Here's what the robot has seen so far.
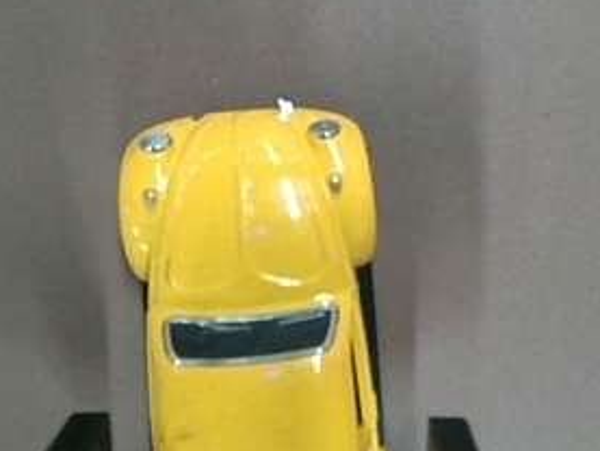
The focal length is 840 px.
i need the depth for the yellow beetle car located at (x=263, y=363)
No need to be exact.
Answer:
139 millimeters
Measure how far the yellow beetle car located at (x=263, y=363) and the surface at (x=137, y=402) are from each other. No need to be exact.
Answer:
53 millimeters
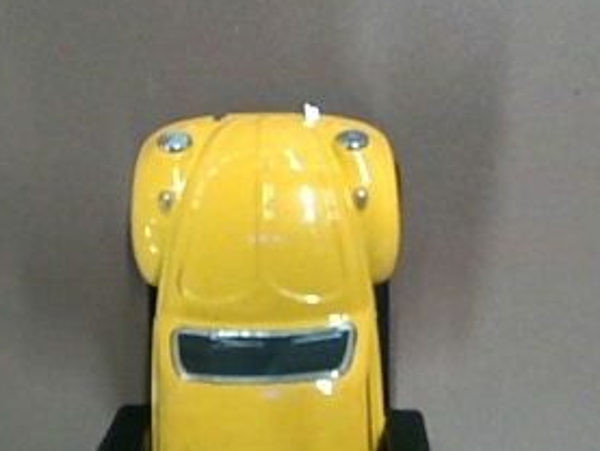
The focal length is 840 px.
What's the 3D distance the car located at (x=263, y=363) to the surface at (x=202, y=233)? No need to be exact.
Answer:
22 millimeters
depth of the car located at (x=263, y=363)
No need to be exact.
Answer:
131 millimeters
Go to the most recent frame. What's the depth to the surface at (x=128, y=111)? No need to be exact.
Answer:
163 millimeters
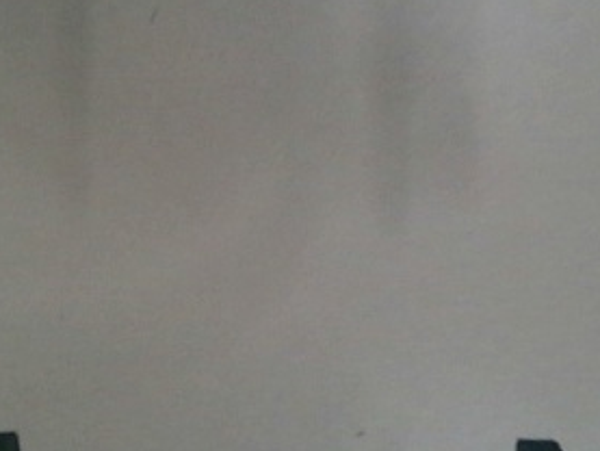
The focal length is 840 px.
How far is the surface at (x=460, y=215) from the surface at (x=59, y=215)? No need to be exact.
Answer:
120 millimeters
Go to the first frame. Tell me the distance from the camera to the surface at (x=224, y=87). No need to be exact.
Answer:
171 millimeters
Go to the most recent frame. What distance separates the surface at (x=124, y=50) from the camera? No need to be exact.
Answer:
252 millimeters
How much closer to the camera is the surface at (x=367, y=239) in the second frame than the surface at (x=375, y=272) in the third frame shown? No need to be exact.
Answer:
111 millimeters
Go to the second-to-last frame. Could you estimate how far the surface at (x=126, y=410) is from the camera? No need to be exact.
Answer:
160 millimeters
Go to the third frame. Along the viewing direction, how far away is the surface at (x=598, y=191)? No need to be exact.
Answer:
245 millimeters
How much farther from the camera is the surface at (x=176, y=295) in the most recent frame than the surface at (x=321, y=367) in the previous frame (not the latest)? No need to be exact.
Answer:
123 millimeters
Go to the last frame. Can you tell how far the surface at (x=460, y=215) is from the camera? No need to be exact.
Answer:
248 millimeters
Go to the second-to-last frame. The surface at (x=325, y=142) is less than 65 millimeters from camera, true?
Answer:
nope
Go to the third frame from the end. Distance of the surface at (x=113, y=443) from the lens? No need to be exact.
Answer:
182 millimeters
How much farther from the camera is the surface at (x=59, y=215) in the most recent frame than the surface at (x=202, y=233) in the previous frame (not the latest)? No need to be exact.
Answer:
124 millimeters
